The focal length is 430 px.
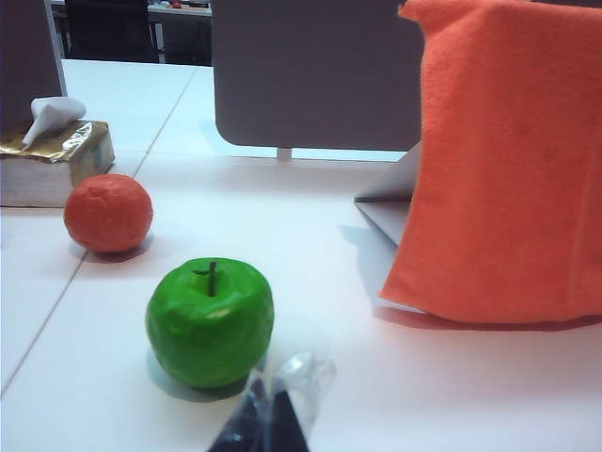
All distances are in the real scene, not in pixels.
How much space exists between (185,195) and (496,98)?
0.365 metres

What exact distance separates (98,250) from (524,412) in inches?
14.03

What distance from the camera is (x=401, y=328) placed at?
342mm

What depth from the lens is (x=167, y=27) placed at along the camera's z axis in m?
3.213

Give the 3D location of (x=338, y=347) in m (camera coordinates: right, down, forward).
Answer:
(0.022, 0.090, 0.320)

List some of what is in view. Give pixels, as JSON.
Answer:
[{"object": "upright mirror", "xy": [389, 193]}]

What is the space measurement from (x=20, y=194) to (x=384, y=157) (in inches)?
19.50

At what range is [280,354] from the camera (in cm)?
31.0

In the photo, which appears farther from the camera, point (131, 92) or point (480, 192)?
point (131, 92)

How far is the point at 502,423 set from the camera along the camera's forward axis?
0.272m

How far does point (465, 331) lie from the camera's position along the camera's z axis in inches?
13.54

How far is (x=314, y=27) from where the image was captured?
0.559m

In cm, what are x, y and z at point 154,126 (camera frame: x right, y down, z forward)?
(-26.7, -17.4, 74.1)

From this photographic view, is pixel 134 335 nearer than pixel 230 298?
No

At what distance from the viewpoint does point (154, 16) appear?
3.071m

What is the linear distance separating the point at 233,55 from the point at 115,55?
2839mm

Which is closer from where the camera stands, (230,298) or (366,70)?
(230,298)

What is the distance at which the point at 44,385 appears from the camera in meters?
0.273
